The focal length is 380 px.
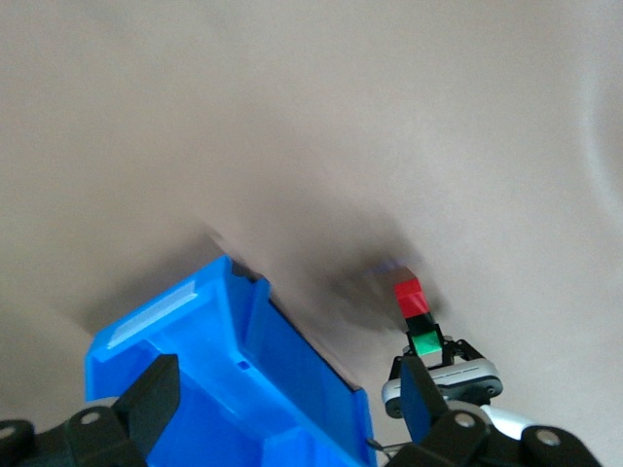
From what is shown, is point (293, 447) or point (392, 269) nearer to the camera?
point (392, 269)

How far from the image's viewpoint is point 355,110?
1.333ft

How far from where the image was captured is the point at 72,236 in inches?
19.91

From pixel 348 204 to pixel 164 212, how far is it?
0.235 meters

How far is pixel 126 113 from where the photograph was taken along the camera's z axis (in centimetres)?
42.2

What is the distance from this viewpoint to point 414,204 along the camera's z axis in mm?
453

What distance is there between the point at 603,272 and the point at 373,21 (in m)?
0.417

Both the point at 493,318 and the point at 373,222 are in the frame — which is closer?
the point at 373,222

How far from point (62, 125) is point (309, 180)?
29.2cm

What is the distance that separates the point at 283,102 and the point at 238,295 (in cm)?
21.7

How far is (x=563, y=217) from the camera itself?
1.459 ft

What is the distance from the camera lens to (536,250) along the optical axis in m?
0.468

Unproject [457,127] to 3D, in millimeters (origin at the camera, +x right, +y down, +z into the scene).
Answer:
(155, -119, 407)

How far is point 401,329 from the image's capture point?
1.772 feet

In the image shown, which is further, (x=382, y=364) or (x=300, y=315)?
(x=382, y=364)

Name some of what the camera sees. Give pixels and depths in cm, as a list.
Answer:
- green cube (425, 341): 46.1 cm
- blue bin (225, 296): 39.9 cm
- red cube (410, 296): 46.8 cm

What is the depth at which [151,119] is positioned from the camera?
424 mm

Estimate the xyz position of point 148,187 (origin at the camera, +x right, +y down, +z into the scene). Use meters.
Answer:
(-0.205, -0.062, 0.465)
